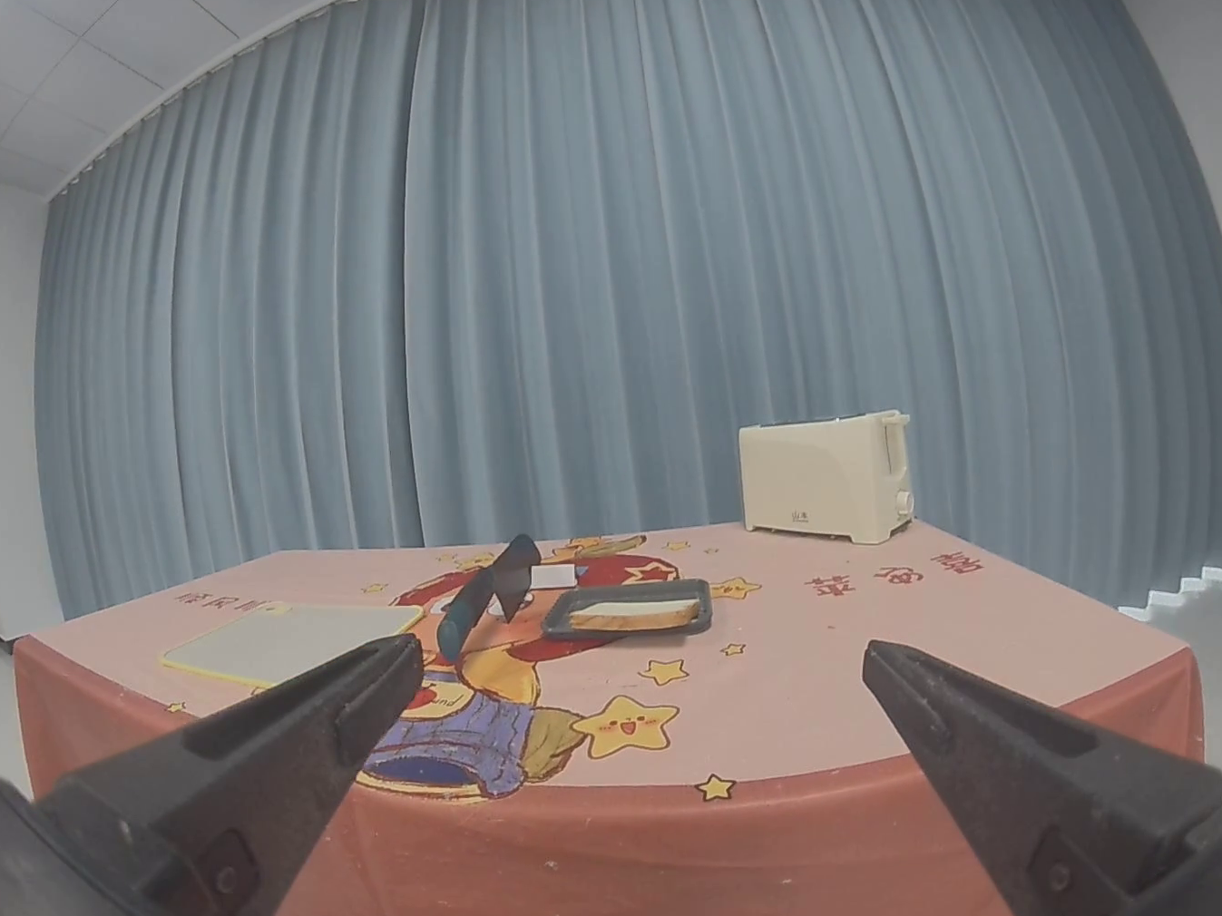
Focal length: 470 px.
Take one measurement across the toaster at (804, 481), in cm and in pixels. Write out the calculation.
Actual size ≈ 23.4 cm
Opposite edges: (742, 486), (908, 475)
Apparent size = √((908 − 742)² + (486 − 475)²) = 166 px
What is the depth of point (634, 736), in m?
0.248
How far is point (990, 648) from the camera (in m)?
0.264
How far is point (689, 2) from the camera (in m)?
1.278
